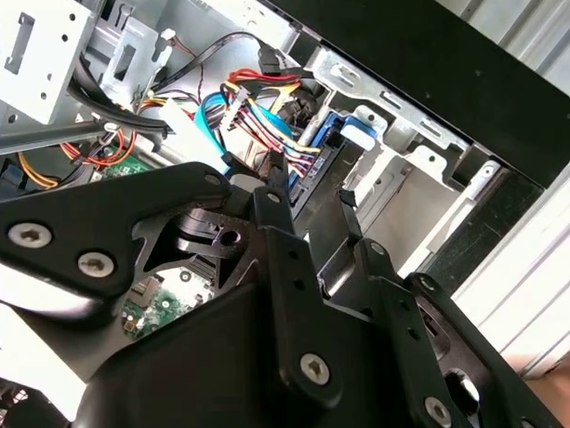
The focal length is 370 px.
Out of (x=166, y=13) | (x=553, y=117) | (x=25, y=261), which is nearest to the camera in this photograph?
(x=25, y=261)

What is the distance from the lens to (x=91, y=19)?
0.175 meters

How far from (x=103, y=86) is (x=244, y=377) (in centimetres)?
28.7

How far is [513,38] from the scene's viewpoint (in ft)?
1.014

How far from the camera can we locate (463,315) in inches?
4.32

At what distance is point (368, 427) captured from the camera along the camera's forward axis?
0.066 m

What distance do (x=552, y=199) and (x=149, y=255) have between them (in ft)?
1.263

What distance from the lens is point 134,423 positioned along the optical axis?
0.164ft

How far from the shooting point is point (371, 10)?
152mm

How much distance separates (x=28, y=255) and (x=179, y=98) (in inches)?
11.29

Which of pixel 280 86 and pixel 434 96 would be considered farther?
pixel 280 86

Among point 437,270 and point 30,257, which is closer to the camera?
point 30,257

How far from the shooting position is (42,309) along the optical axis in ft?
0.206

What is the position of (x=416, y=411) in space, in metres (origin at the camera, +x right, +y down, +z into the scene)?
(0.023, 0.035, 0.065)

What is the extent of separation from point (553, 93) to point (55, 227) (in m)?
0.189

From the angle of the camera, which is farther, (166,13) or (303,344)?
(166,13)

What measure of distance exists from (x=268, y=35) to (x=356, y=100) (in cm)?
5.1

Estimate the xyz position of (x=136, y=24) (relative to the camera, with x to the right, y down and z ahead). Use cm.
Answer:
(-10.9, -13.9, 26.9)

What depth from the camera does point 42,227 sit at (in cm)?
6.7

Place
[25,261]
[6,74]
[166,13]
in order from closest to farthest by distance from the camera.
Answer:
[25,261] → [6,74] → [166,13]

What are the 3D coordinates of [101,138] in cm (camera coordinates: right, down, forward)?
(-16.3, -6.7, 32.5)

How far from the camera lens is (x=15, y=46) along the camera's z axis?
6.99 inches

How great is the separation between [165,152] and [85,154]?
0.072 meters
